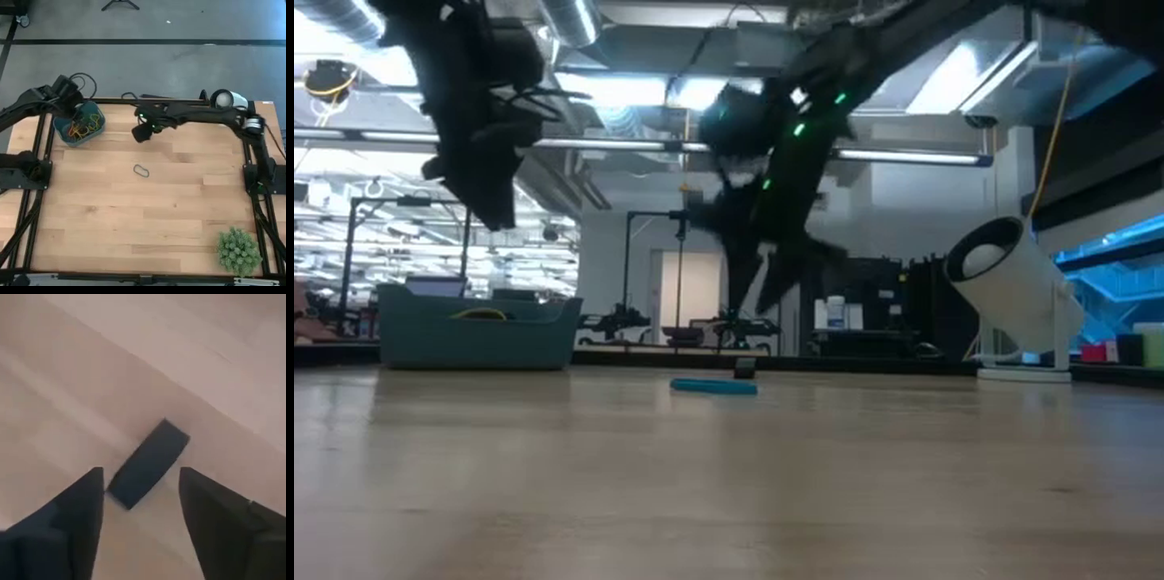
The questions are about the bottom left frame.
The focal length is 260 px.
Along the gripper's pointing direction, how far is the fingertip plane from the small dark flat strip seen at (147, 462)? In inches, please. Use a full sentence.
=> Looking down the gripper's axis, the fingertips are behind the small dark flat strip seen at (147, 462) by 1.9 inches.
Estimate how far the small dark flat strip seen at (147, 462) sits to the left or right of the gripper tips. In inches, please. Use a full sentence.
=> The lateral shift required before the jaws line up with the small dark flat strip seen at (147, 462) is 0.4 inches to the right.
